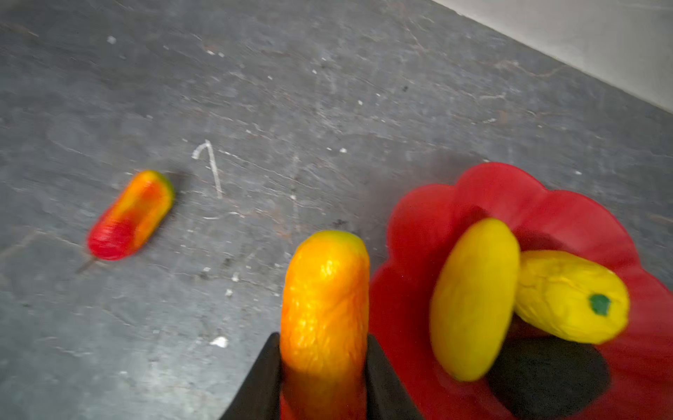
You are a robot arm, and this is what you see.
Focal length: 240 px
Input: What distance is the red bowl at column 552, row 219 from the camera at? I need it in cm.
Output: About 22.1cm.
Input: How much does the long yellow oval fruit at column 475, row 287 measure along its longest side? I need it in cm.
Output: About 12.3cm.
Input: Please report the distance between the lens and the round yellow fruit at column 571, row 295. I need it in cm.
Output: About 17.1cm.
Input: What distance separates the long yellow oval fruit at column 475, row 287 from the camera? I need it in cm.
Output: About 18.1cm.
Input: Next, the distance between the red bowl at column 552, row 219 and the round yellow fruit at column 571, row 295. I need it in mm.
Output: About 78mm.
